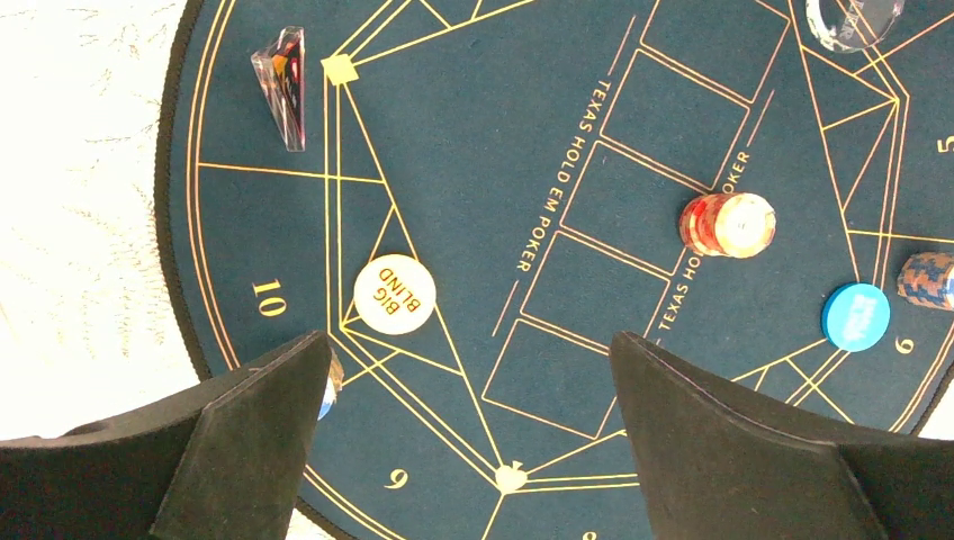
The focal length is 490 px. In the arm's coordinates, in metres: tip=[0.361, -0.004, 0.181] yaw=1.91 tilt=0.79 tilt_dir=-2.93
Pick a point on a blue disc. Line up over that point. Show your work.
Blue disc: pixel (856, 315)
Going straight down, the gripper lands at: (443, 280)
Gap right in the picture ≈ 0.297 m
Gap up in the picture ≈ -0.029 m
Picture right, in the arm's axes = (cos(yaw), sin(yaw)) = (cos(1.91), sin(1.91)) = (-0.333, 0.943)
Picture up, in the arm's axes = (-sin(yaw), cos(yaw)) = (-0.943, -0.333)
Move = gap right * picture right + gap up * picture up = 0.297 * (-0.333, 0.943) + (-0.029) * (-0.943, -0.333) = (-0.072, 0.290) m
Target = tip + move = (0.361, -0.004) + (-0.072, 0.290) = (0.289, 0.286) m
Length of the move = sqrt((-0.072)^2 + 0.290^2) = 0.299 m
Lined up already (within 0.02 m)? 0.299 >= 0.02, so no
